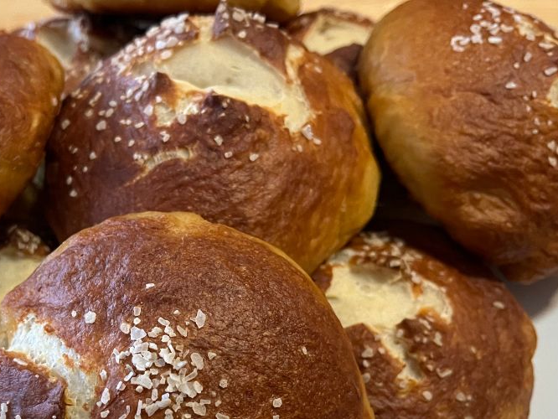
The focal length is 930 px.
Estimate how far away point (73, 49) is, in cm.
34.2
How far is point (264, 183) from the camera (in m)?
0.266
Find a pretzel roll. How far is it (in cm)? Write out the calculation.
Pixel: (219, 137)
Endpoints: (59, 121), (369, 152)
Apparent size = sqrt((369 - 59)**2 + (152 - 121)**2) = 312 px
Real size ~ 9.3 cm
Distance = focal length * real size / apparent size = 930 * 9.3 / 312 = 27.7 cm
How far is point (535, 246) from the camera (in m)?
0.284
